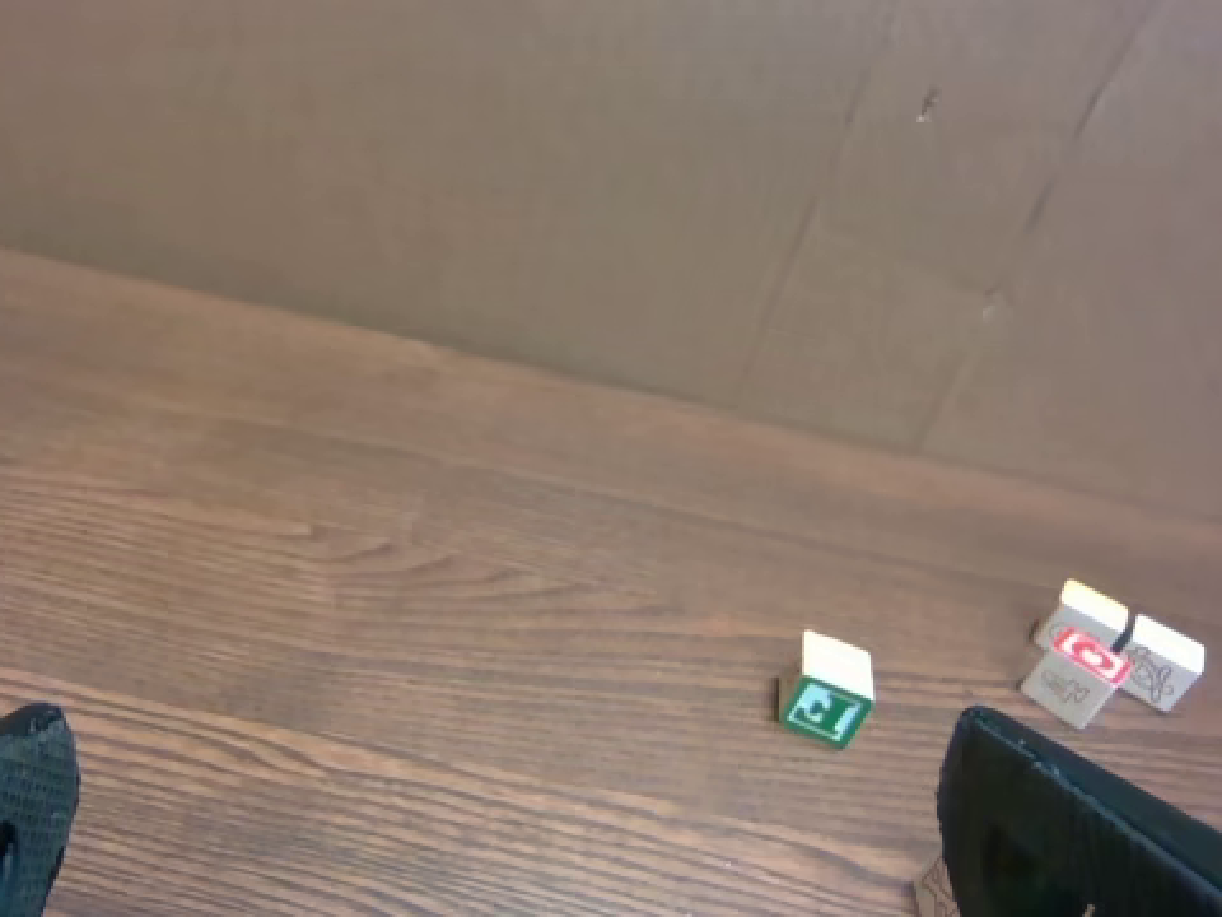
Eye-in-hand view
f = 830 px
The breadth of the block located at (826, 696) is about 3.3 centimeters.
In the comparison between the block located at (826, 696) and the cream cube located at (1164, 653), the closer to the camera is the block.
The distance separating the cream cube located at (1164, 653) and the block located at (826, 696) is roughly 20.5 centimeters.
